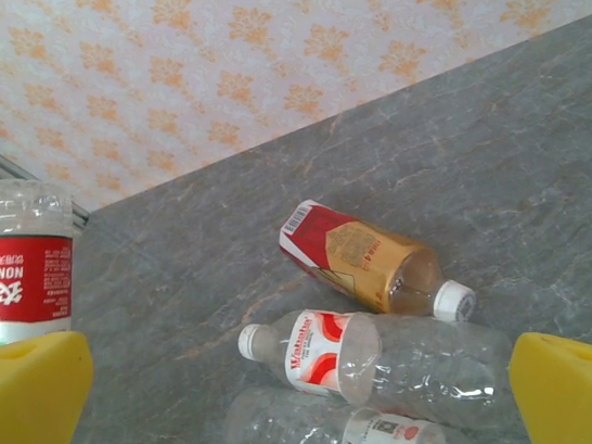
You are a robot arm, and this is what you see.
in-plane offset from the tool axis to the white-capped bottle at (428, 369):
83 millimetres to the right and 150 millimetres down
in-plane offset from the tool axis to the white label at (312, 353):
10 millimetres to the right and 176 millimetres down
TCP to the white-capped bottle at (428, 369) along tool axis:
127 millimetres
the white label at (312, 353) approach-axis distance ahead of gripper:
165 millimetres
